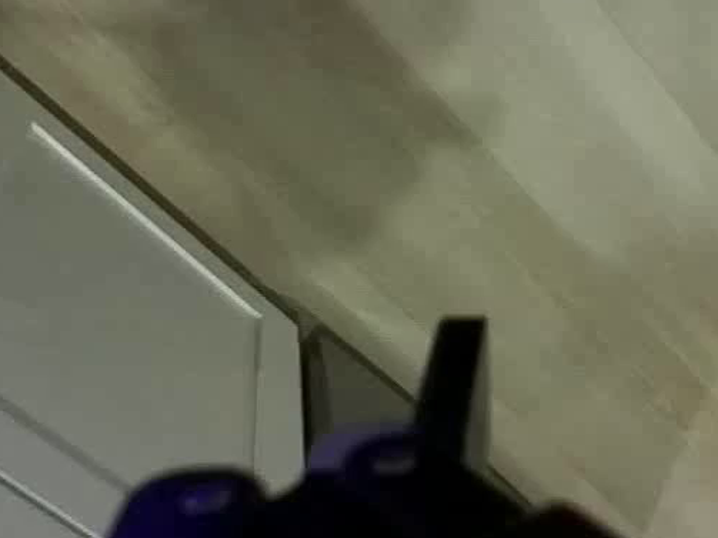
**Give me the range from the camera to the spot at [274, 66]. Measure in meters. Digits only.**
1.31

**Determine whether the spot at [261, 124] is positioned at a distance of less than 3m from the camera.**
yes

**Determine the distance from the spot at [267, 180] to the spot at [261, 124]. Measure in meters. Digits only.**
0.07

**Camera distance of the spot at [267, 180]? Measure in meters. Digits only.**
1.37

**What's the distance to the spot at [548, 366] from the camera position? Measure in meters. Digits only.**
1.53

